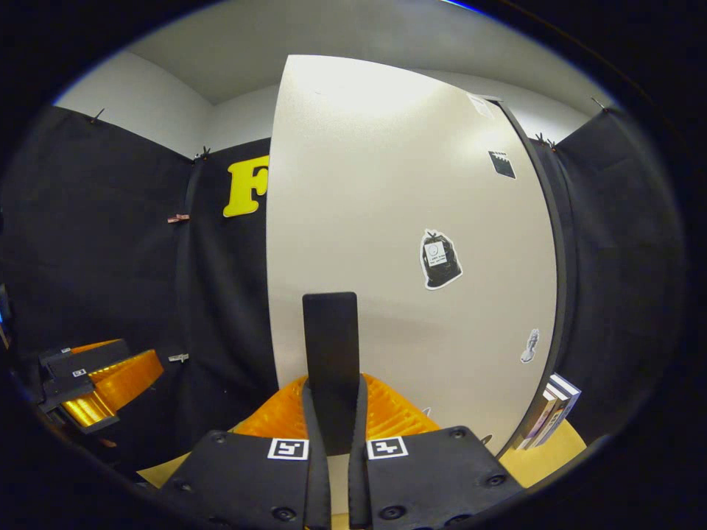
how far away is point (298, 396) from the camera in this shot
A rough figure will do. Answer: The camera is 11 centimeters from point (298, 396).
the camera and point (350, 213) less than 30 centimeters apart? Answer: Yes
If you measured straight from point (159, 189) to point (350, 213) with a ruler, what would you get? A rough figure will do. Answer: Just about 129 centimeters.
